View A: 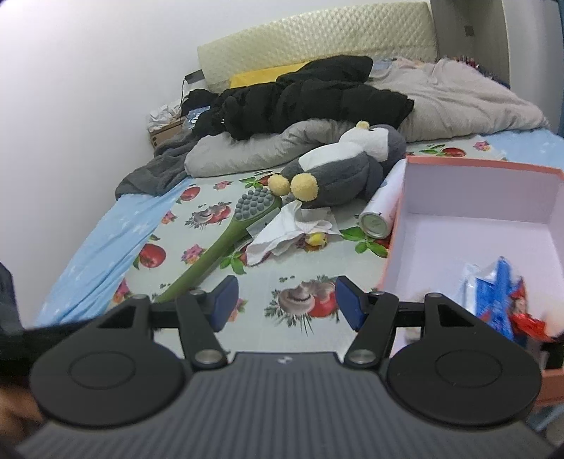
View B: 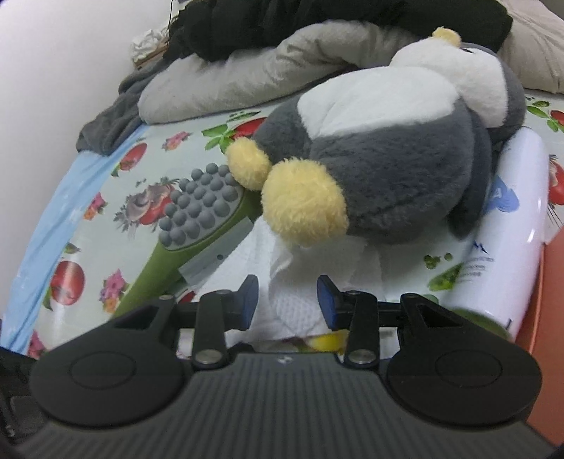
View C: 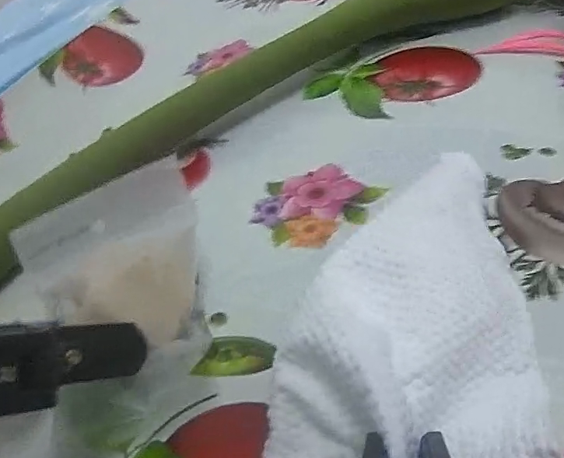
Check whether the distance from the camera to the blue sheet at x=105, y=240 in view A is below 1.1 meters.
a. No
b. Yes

b

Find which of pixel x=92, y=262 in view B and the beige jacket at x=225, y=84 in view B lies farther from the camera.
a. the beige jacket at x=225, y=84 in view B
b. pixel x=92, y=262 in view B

a

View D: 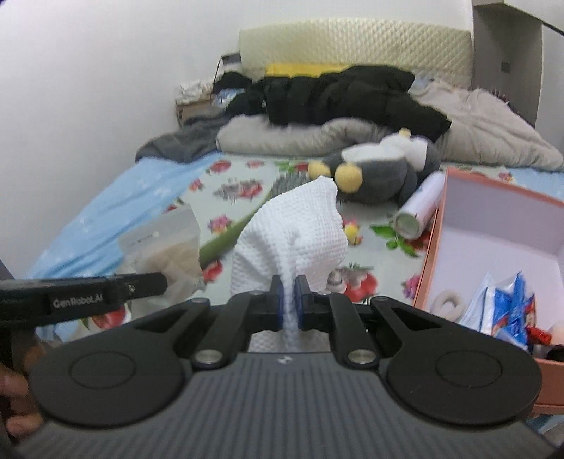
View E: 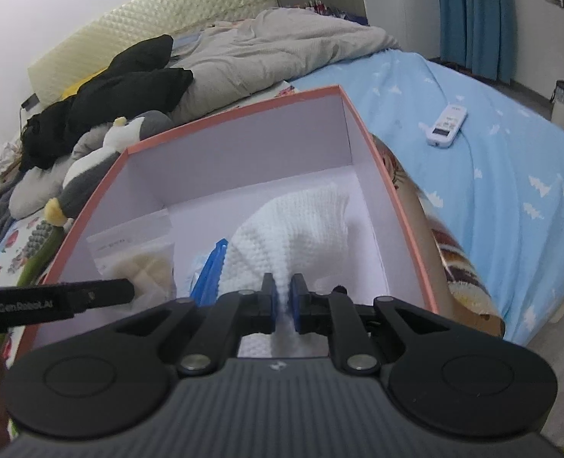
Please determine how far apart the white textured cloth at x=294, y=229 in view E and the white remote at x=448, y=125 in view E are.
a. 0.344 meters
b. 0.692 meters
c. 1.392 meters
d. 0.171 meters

a

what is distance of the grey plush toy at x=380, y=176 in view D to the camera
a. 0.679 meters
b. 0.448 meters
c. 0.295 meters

b

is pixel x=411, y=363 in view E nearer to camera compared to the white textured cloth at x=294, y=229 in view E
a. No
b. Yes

b

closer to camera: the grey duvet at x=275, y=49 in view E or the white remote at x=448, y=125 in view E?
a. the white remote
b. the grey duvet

a

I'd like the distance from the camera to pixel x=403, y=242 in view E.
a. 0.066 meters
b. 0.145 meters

b

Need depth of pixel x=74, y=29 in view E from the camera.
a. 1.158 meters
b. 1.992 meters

a

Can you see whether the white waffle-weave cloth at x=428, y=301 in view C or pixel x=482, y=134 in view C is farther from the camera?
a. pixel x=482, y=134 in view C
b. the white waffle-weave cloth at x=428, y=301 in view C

a

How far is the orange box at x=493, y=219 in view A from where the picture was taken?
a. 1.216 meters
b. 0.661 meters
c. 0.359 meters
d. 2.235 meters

c

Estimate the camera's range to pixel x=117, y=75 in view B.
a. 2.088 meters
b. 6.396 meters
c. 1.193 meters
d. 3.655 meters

c

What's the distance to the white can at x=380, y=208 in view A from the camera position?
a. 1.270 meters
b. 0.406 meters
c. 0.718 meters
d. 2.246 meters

b

